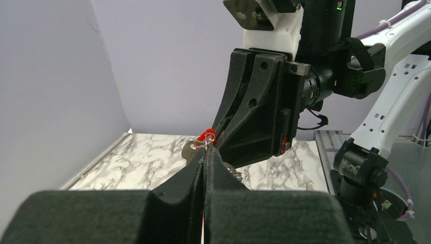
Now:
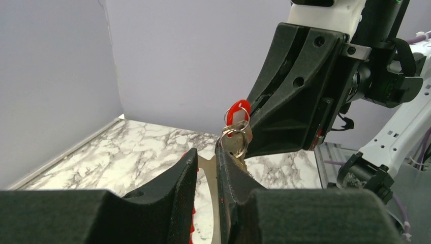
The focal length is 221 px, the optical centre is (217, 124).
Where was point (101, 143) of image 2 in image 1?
[112, 159]
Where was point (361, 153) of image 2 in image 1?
[352, 139]
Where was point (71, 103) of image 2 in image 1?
[81, 126]
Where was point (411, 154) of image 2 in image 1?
[414, 132]
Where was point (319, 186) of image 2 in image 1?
[321, 175]
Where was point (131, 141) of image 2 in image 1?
[140, 153]
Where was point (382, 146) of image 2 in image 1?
[371, 130]
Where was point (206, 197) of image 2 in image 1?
hidden
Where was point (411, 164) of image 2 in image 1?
[415, 142]
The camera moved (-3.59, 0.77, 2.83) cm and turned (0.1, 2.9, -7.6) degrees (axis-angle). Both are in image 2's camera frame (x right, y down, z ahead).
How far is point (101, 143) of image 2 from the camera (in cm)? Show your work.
In image 1: (112, 159)
Lens distortion: small
Corrected for the turn = (112, 159) rotated by (-0.1, -2.9, 7.6) degrees = (94, 145)
Shift in x = 94 − 101 = -7 px, too small to triangulate
Depth ≈ 70.7 cm
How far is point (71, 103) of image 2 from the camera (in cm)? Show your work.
In image 1: (81, 126)
Lens distortion: small
Corrected for the turn = (81, 126) rotated by (-0.1, -2.9, 7.6) degrees = (66, 107)
Shift in x = 66 − 71 = -5 px, too small to triangulate
Depth ≈ 66.4 cm
